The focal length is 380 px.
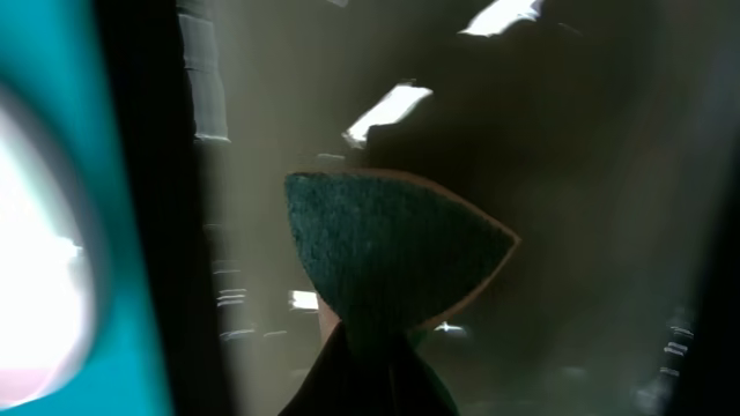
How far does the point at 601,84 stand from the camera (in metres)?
0.107

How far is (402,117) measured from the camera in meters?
0.121

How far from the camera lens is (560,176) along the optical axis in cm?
11.7

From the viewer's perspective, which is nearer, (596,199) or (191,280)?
(596,199)

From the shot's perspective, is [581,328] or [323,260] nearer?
[323,260]

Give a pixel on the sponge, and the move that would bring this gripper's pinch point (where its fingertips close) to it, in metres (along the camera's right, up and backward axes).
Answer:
(393,247), offset (0.006, 0.026, 0.011)

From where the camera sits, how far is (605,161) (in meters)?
0.113

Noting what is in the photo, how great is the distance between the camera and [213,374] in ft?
0.578

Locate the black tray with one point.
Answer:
(578, 140)

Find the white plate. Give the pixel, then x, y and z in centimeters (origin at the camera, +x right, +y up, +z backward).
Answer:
(30,289), at (-16.2, -4.0, -17.9)

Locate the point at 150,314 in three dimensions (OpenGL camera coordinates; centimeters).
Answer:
(-9.9, -5.0, -17.1)

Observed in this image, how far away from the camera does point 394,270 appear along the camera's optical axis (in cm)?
8.3

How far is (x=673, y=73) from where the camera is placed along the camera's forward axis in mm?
103

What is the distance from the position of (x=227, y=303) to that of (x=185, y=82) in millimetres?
90

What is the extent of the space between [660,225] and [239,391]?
0.600 ft

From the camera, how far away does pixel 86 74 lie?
0.454ft

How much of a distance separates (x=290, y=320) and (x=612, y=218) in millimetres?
125

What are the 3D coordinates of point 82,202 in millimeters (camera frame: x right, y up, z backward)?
(-120, 1, -157)

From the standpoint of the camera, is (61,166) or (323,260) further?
(61,166)

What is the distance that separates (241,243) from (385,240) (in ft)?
0.278
